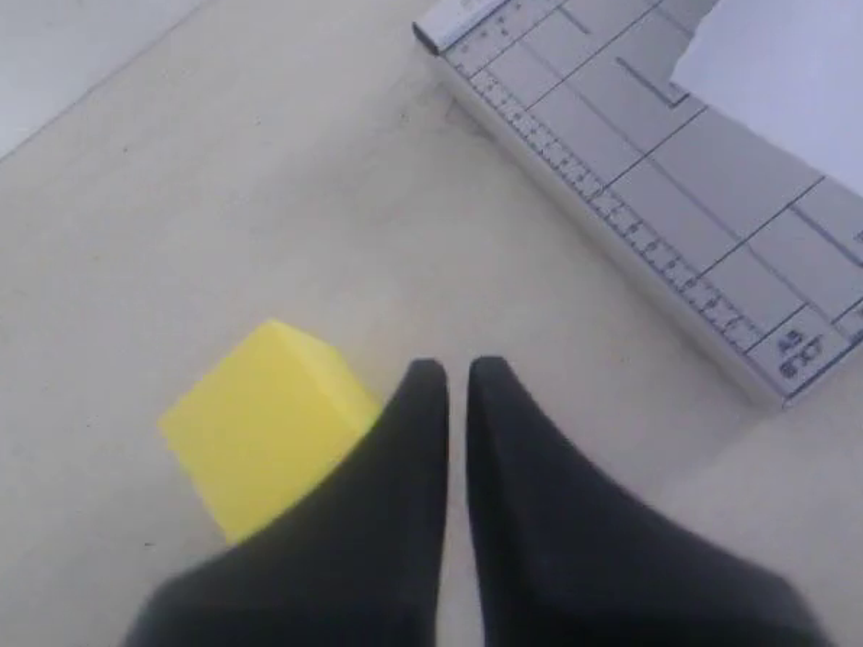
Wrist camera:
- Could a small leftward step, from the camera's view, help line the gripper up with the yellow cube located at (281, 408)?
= yes
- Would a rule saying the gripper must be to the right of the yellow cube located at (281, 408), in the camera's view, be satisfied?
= yes
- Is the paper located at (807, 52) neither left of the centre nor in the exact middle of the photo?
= yes
